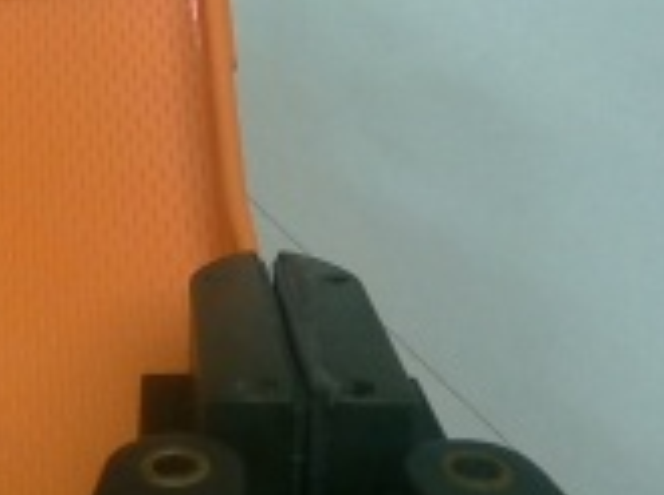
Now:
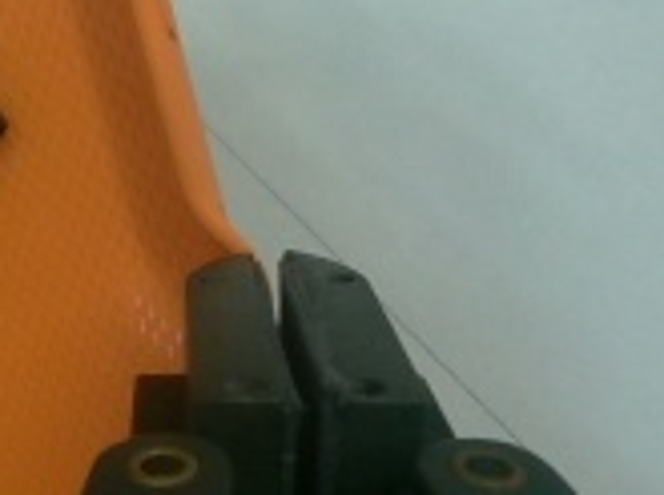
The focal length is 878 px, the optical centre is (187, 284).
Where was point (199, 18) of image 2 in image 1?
hidden
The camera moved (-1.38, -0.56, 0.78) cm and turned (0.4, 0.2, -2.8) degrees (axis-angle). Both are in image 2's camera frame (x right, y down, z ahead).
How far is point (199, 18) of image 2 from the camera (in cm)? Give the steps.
Match in image 1: hidden, so can't triangulate
Depth ≈ 27.7 cm
